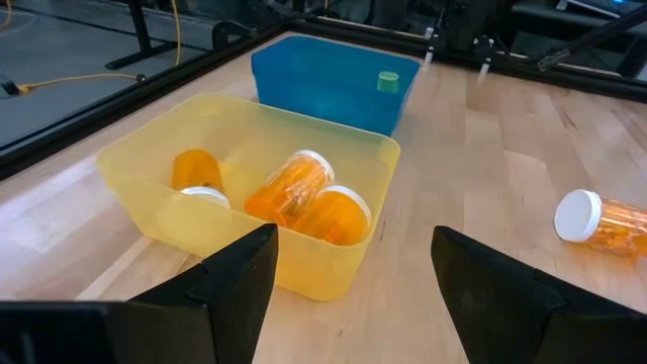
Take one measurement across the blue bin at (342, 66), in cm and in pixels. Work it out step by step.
Physical span: about 18.3 cm
Edges: (252, 60), (406, 99)
Span in the image = sqrt((406 - 252)^2 + (99 - 60)^2) = 159 px
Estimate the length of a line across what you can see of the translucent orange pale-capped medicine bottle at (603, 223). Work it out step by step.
Physical span: about 4.3 cm
Edges: (597, 248), (610, 199)
Span in the image = sqrt((610 - 597)^2 + (248 - 199)^2) = 51 px
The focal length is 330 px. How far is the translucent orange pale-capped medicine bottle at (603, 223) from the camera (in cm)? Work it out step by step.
Distance from the camera = focal length * physical span / span in the image = 330 * 4.3 / 51 = 27.8 cm
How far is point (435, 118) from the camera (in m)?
0.461
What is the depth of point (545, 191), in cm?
35.0
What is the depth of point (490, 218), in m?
0.305
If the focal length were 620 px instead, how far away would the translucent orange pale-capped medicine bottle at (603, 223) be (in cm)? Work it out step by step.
Distance from the camera = focal length * physical span / span in the image = 620 * 4.3 / 51 = 52.3 cm
